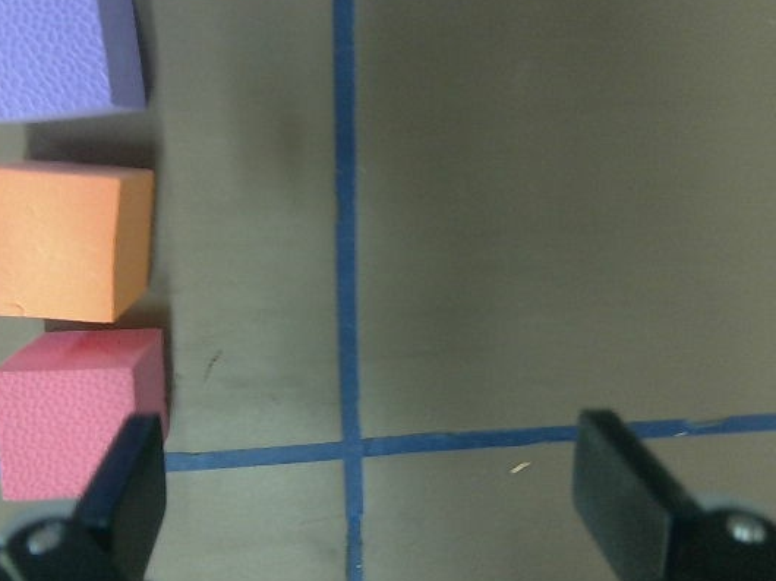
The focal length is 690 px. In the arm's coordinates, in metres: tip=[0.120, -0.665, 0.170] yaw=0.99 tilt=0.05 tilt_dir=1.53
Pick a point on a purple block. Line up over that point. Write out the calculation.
Purple block: at (35, 19)
Where the gripper would land: (336, 271)
Offset right in the image ≈ -0.111 m
Offset up in the image ≈ 0.110 m
Image right, in the arm's axes = (cos(yaw), sin(yaw)) = (cos(0.99), sin(0.99)) = (0.549, 0.836)
Image up, in the arm's axes = (-sin(yaw), cos(yaw)) = (-0.836, 0.549)
Move = offset right × image right + offset up × image up = -0.111 × (0.549, 0.836) + 0.110 × (-0.836, 0.549) = (-0.153, -0.032) m
New position = tip + move = (0.120, -0.665) + (-0.153, -0.032) = (-0.033, -0.697) m
Length of the move = √((-0.153)² + (-0.032)²) = 0.156 m
Already lined up (within 0.02 m)? 0.156 ≥ 0.02, so no
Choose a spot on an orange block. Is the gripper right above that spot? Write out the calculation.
Orange block: at (59, 231)
Where the gripper would land: (336, 271)
Offset right in the image ≈ -0.110 m
Offset up in the image ≈ 0.032 m
Image right, in the arm's axes = (cos(yaw), sin(yaw)) = (cos(0.99), sin(0.99)) = (0.549, 0.836)
Image up, in the arm's axes = (-sin(yaw), cos(yaw)) = (-0.836, 0.549)
Move = offset right × image right + offset up × image up = -0.110 × (0.549, 0.836) + 0.032 × (-0.836, 0.549) = (-0.087, -0.074) m
New position = tip + move = (0.120, -0.665) + (-0.087, -0.074) = (0.033, -0.739) m
Length of the move = √((-0.087)² + (-0.074)²) = 0.114 m
Lined up (within 0.02 m)? 0.114 ≥ 0.02, so no
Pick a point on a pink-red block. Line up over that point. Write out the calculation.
Pink-red block: at (65, 392)
Where the gripper would land: (336, 271)
Offset right in the image ≈ -0.117 m
Offset up in the image ≈ -0.039 m
Image right, in the arm's axes = (cos(yaw), sin(yaw)) = (cos(0.99), sin(0.99)) = (0.549, 0.836)
Image up, in the arm's axes = (-sin(yaw), cos(yaw)) = (-0.836, 0.549)
Move = offset right × image right + offset up × image up = -0.117 × (0.549, 0.836) + (-0.039) × (-0.836, 0.549) = (-0.032, -0.119) m
New position = tip + move = (0.120, -0.665) + (-0.032, -0.119) = (0.088, -0.784) m
Length of the move = √((-0.032)² + (-0.119)²) = 0.123 m
Already lined up (within 0.02 m)? 0.123 ≥ 0.02, so no
